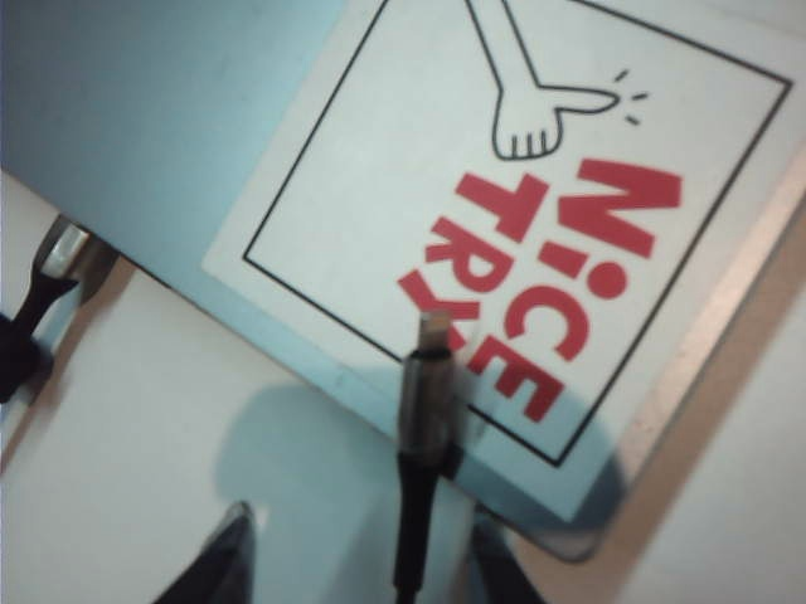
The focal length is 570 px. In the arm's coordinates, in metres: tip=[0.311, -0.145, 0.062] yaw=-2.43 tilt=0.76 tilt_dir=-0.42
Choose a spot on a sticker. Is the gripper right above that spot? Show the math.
Sticker: pixel (528, 214)
Spot straight below the gripper: (387, 518)
Gap right in the picture ~ 0.026 m
Gap up in the picture ~ 0.057 m
Picture right, in the arm's axes = (cos(yaw), sin(yaw)) = (cos(-2.43), sin(-2.43)) = (-0.757, -0.653)
Picture up, in the arm's axes = (-sin(yaw), cos(yaw)) = (0.653, -0.757)
Move = gap right * picture right + gap up * picture up = 0.026 * (-0.757, -0.653) + 0.057 * (0.653, -0.757) = (0.018, -0.060) m
Goal = tip + move = (0.311, -0.145) + (0.018, -0.060) = (0.329, -0.205) m
Distance to move = sqrt(0.018**2 + (-0.060)**2) = 0.063 m
Lined up (within 0.02 m)? 0.063 >= 0.02, so no
